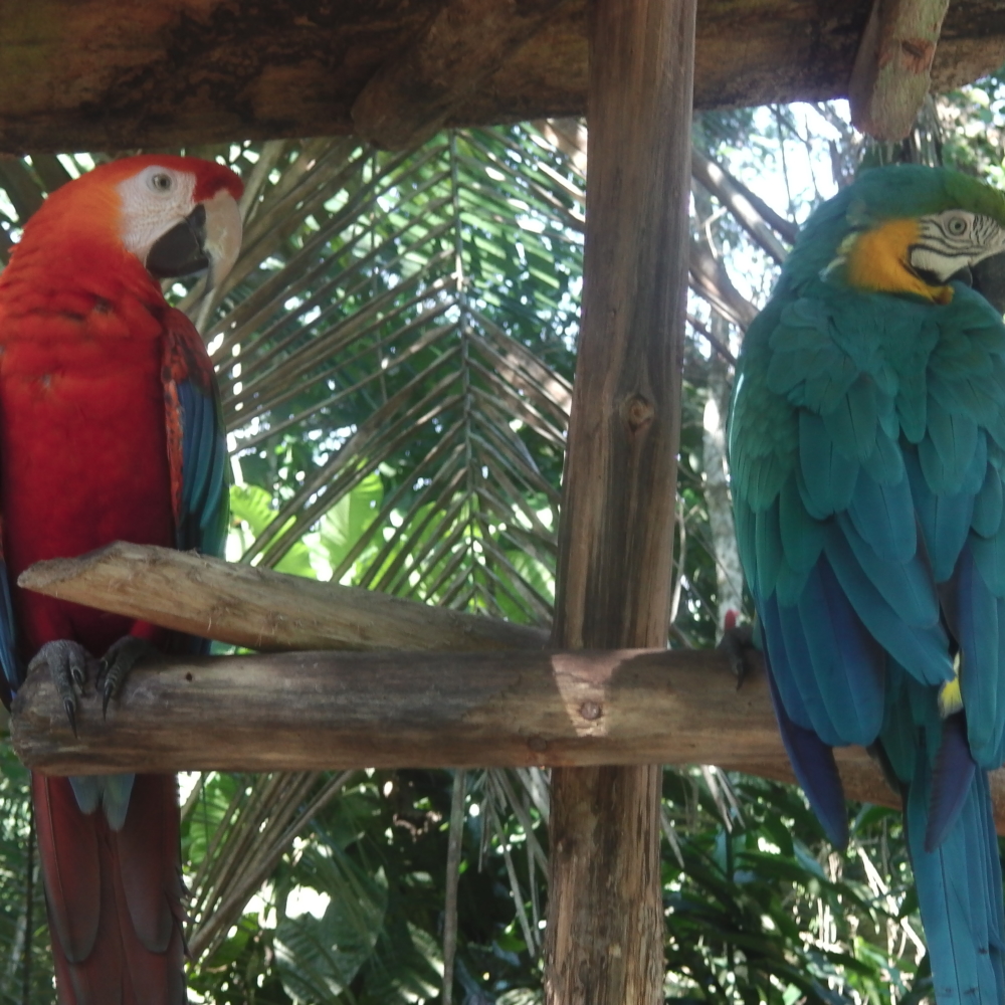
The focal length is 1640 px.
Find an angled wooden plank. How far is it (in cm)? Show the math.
Position in the image: (263, 606)
Edges: (26, 570), (545, 642)
Size in pixels = sqrt((545 - 26)^2 + (642 - 570)^2) = 524 px
Actual size: about 37.0 cm
Distance = focal length * actual size / size in pixels = 1640 * 37.0 / 524 = 115.8 cm
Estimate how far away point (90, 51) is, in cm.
130.3
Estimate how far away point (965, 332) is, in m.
1.208
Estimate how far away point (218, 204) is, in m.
1.396
